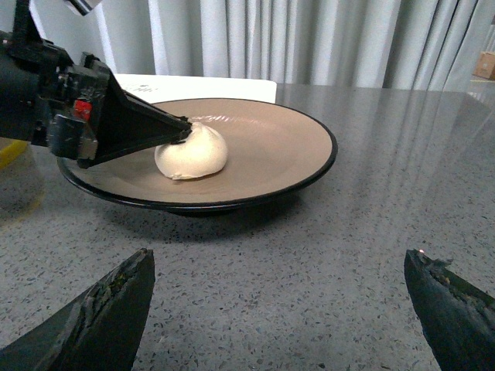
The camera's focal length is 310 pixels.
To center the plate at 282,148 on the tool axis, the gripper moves 0.023 meters to the right and 0.040 meters down.
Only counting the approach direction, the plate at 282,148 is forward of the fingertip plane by 0.188 meters.
